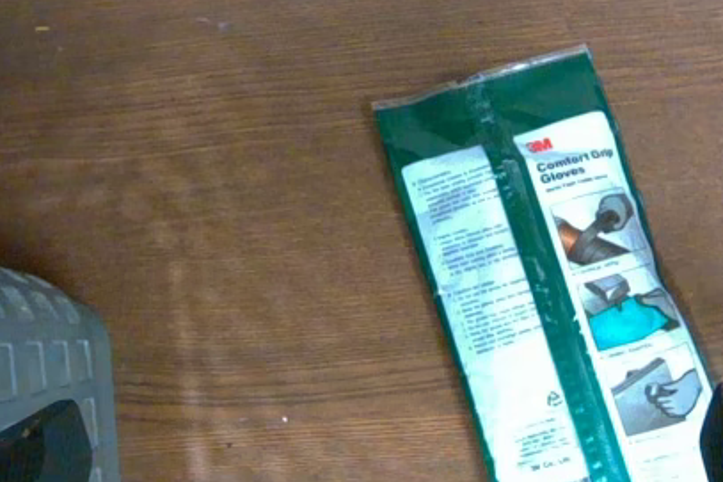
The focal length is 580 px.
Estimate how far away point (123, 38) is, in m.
0.391
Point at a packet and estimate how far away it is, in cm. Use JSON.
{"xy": [587, 386], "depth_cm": 32.3}
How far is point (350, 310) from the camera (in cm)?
35.3
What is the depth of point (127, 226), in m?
0.371
